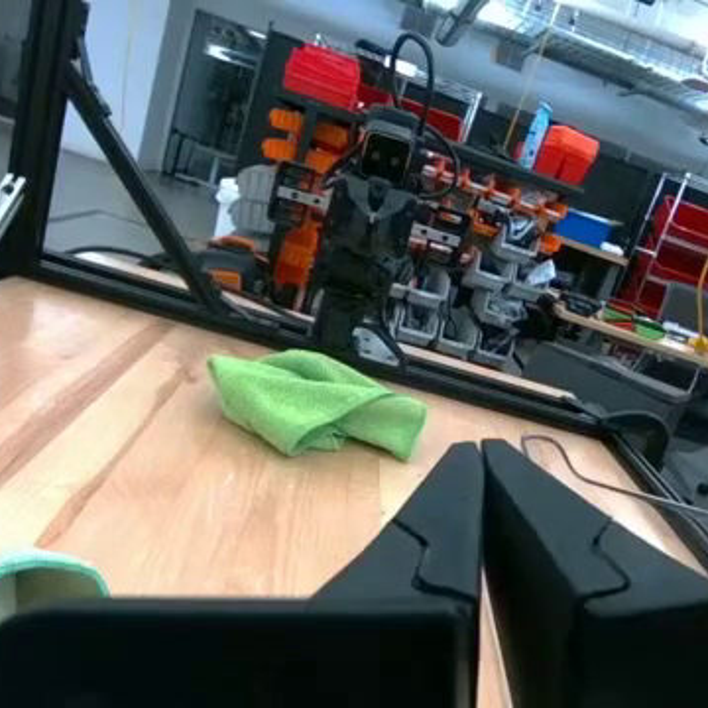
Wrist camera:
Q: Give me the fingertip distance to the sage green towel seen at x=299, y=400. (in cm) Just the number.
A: 43.2
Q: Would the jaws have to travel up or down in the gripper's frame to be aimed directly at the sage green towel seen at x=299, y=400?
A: down
